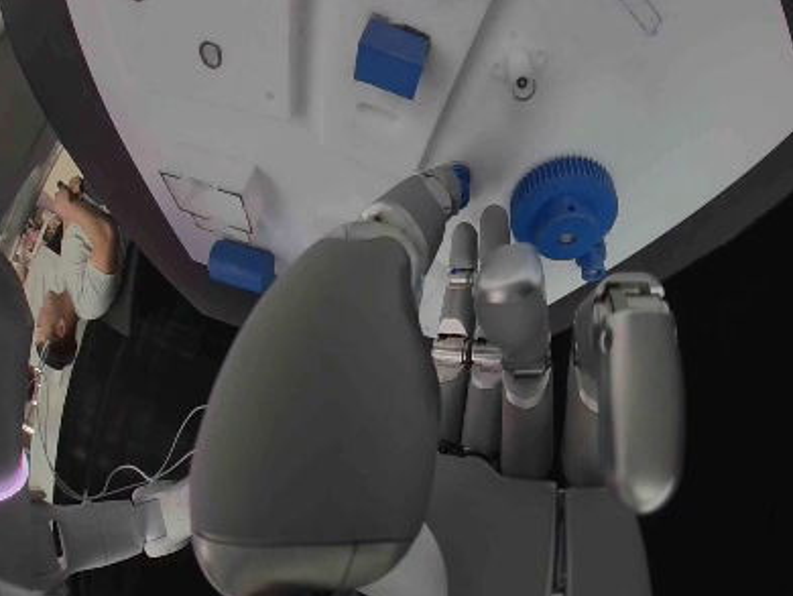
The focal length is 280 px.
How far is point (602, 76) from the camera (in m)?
0.08
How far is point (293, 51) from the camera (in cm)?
9.1
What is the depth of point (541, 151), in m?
0.12
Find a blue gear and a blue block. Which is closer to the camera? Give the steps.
Blue gear: at (566, 208), depth ≈ 11.9 cm
Blue block: at (389, 57), depth ≈ 7.5 cm
Comparison: 7.5 < 11.9
Closer to the camera: blue block
